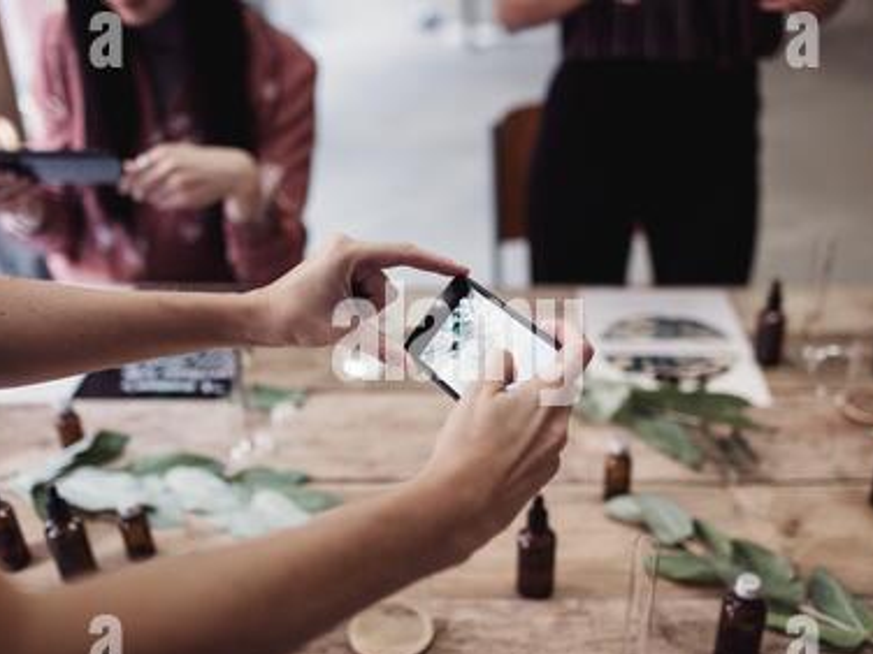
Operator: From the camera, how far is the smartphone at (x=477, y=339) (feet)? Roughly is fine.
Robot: 4 ft
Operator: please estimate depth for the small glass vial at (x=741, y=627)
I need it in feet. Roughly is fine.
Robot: 4 ft
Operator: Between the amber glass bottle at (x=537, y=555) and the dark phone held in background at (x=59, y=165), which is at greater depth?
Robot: The dark phone held in background
